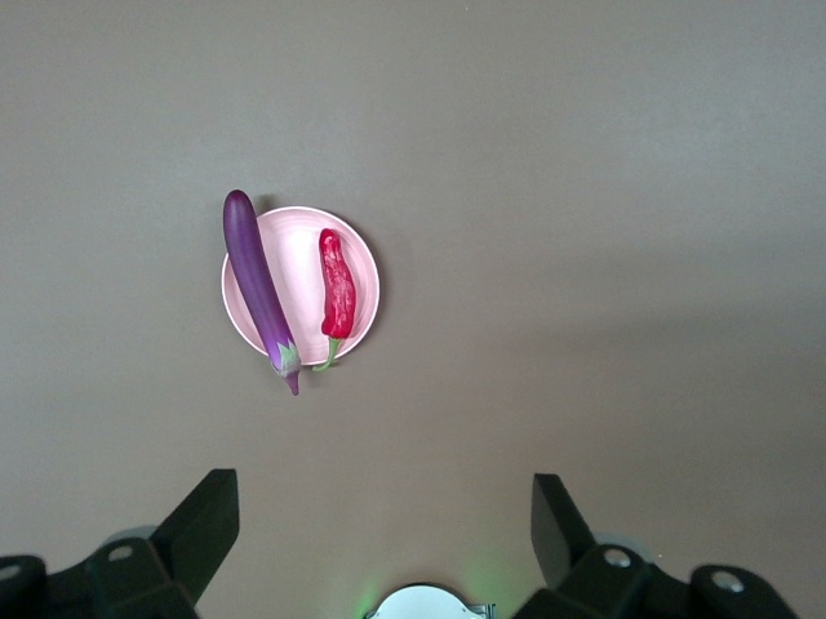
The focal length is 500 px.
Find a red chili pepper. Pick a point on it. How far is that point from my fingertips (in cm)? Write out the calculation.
Where the fingertips would meet: pixel (385, 503), depth: about 16.4 cm
Red chili pepper: pixel (340, 289), depth: about 59.9 cm
Ahead = object depth - fingertip depth = 59.9 - 16.4 = 43.5 cm
Right of the fingertips: about -8.2 cm
Down from the fingertips: about -9.3 cm
Straight-line distance = sqrt(ahead^2 + right^2 + down^2) = sqrt(43.5^2 + (-8.2)^2 + (-9.3)^2) = 45.2 cm
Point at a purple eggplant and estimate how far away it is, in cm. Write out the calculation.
Pixel: (241, 235)
Opposite edges: (229, 194), (289, 387)
Span in the image = sqrt((289 - 229)^2 + (387 - 194)^2) = 202 px
True span: about 23.7 cm
Distance = focal length * true span / span in the image = 500 * 23.7 / 202 = 58.7 cm
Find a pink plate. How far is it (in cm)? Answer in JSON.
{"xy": [291, 228], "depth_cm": 62.0}
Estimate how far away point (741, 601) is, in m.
0.090
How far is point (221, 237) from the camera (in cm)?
63.4
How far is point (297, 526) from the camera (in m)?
0.716
